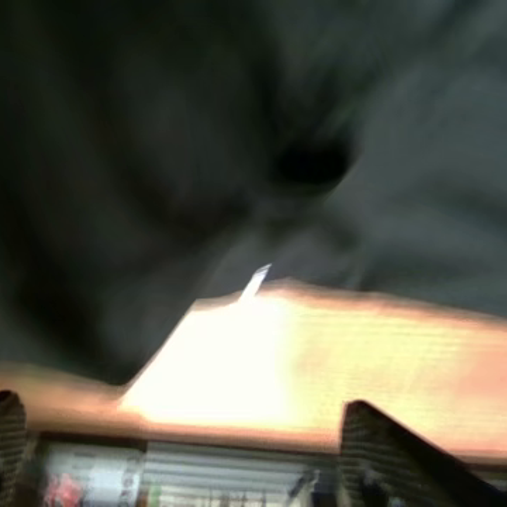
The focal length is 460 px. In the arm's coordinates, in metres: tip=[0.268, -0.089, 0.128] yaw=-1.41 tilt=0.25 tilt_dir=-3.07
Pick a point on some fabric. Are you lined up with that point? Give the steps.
Fabric: pixel (166, 124)
Going straight down, the gripper lands at: (193, 130)
Offset right in the image ≈ -0.011 m
Offset up in the image ≈ 0.003 m
Image right, in the arm's axes = (cos(yaw), sin(yaw)) = (cos(-1.41), sin(-1.41)) = (0.160, -0.987)
Image up, in the arm's axes = (-sin(yaw), cos(yaw)) = (0.987, 0.160)
Move = offset right * image right + offset up * image up = -0.011 * (0.160, -0.987) + 0.003 * (0.987, 0.160) = (0.001, 0.011) m
Target = tip + move = (0.268, -0.089) + (0.001, 0.011) = (0.269, -0.078) m
Length of the move = sqrt(0.001^2 + 0.011^2) = 0.011 m
Lined up (within 0.02 m)? 0.011 < 0.02, so yes
